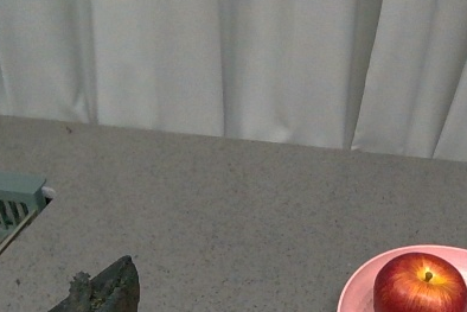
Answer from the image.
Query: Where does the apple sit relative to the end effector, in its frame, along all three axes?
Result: 99 mm right; 199 mm down; 208 mm forward
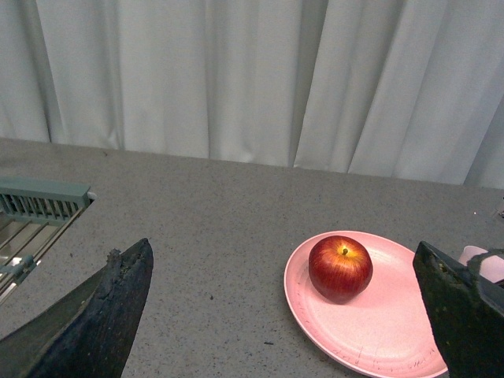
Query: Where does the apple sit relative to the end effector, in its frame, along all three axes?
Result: 99 mm right; 198 mm down; 207 mm forward
